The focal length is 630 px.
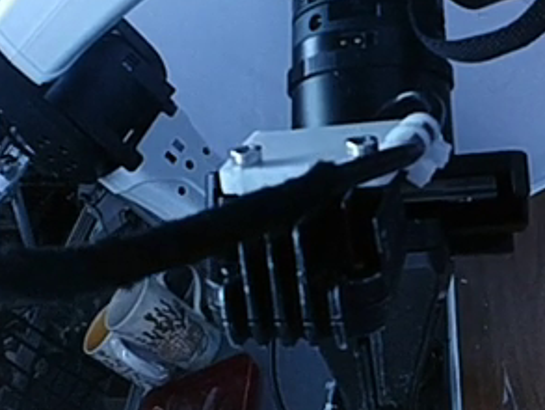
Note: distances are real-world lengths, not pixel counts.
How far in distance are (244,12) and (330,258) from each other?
520 millimetres

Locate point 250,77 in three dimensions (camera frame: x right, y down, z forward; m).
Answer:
(-0.024, -0.129, 0.640)

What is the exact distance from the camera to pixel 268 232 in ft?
0.339

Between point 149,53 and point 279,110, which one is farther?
point 279,110

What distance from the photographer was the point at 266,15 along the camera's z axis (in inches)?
23.16

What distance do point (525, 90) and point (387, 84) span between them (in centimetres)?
43.6

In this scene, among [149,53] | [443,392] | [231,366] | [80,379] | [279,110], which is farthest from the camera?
[80,379]

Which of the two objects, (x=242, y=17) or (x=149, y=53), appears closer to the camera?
(x=149, y=53)

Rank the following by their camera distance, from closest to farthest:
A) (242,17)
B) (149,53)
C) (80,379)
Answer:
(149,53), (242,17), (80,379)

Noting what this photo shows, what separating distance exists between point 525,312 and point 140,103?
1.195ft

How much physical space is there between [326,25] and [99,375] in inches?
125.03

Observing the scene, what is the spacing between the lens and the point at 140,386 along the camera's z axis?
87.9 cm

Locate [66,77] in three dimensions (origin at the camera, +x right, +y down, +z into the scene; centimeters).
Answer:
(-12.9, -7.4, 37.1)

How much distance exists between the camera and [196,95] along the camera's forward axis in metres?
0.669

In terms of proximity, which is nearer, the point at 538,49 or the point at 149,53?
the point at 149,53

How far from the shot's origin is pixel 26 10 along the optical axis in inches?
11.97

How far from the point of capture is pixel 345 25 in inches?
7.78

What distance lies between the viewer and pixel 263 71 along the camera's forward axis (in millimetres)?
633

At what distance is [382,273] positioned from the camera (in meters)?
0.110

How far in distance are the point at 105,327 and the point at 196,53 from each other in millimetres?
430

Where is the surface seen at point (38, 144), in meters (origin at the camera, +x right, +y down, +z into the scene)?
(-0.151, -0.035, 0.386)

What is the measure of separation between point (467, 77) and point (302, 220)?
520mm

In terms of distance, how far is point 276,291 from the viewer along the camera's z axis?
0.108 metres
